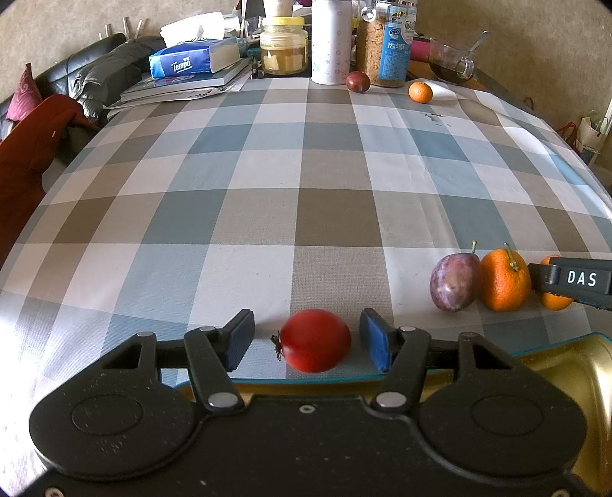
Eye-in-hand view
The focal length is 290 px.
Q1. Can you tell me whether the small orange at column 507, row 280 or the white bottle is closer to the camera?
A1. The small orange, it seems.

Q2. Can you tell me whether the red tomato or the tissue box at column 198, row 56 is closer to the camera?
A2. The red tomato, it seems.

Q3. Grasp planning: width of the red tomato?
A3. About 3.5 centimeters, judging by the image.

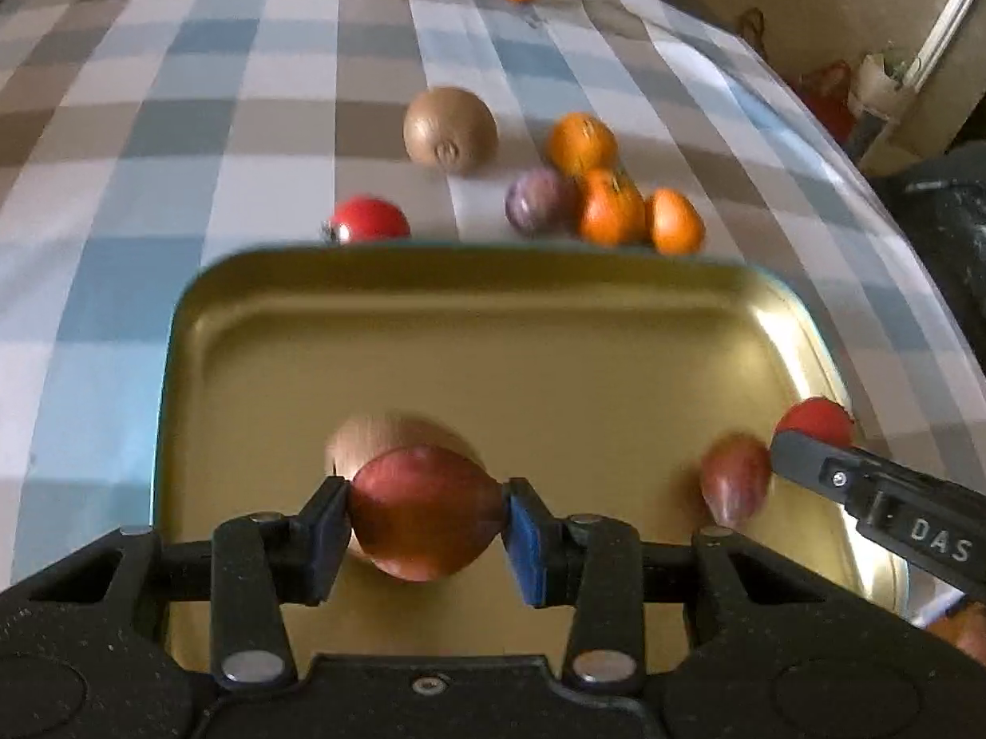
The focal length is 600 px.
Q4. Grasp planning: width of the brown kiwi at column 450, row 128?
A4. About 5.0 centimeters, judging by the image.

